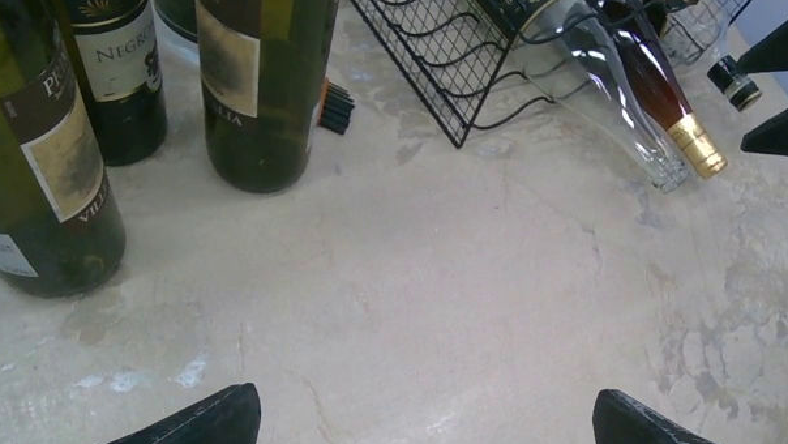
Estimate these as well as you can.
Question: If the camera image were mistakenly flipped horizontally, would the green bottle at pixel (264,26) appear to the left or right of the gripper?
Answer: right

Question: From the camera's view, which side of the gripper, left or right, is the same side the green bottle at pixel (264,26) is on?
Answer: left

